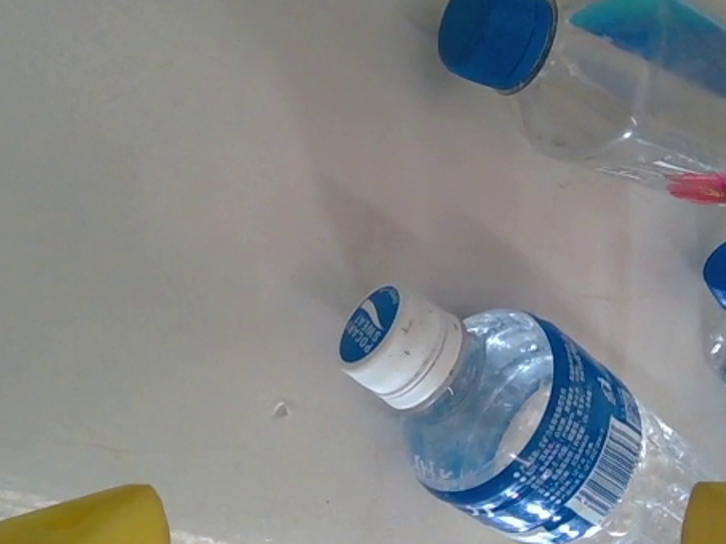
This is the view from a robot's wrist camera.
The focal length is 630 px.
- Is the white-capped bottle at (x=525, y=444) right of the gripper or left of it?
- right
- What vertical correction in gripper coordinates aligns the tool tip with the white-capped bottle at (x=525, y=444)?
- 3.9 cm down
